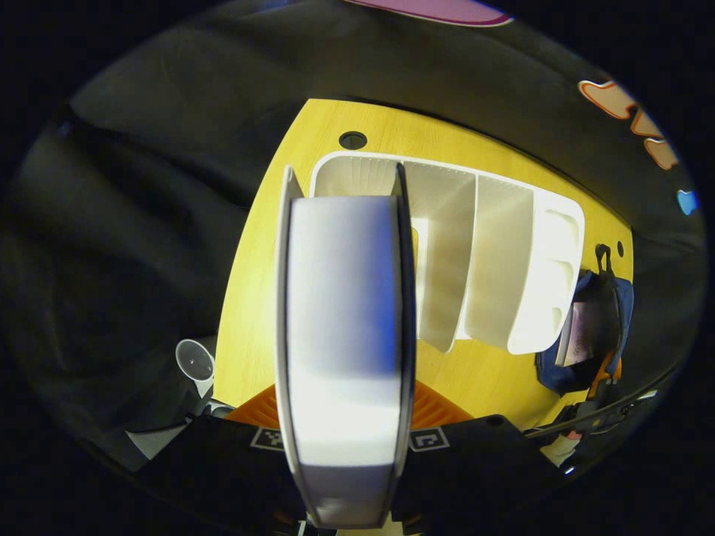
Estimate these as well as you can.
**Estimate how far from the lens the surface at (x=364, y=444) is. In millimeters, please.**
~63 mm

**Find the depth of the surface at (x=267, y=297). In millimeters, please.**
~376 mm

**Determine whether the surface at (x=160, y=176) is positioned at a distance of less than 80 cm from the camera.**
yes

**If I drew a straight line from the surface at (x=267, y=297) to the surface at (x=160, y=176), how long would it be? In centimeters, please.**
~41.5 cm

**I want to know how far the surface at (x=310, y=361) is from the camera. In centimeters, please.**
~7.0 cm

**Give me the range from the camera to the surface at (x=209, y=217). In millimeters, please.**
~593 mm

